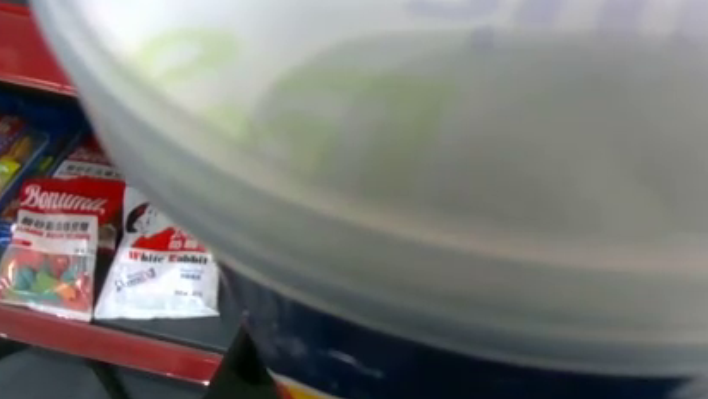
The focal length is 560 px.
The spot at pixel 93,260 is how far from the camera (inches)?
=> Approximately 26.1in
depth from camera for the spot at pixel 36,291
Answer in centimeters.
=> Approximately 65.4cm
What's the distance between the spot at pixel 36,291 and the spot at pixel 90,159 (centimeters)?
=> Approximately 18.6cm
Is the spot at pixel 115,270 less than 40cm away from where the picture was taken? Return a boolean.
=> False
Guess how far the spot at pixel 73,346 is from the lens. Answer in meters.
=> Approximately 0.659m
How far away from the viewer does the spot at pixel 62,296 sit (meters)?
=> Approximately 0.650m
